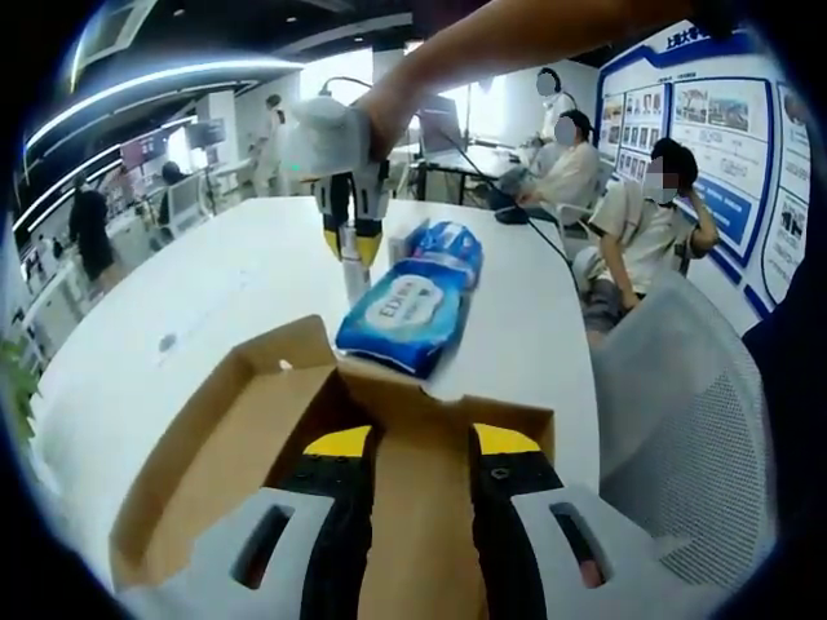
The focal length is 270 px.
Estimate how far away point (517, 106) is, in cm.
286.7
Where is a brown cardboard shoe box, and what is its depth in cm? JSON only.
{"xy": [237, 439], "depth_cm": 16.0}
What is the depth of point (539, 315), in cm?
36.9
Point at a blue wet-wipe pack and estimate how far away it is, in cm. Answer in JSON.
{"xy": [406, 319], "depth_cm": 30.1}
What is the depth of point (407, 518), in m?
0.167
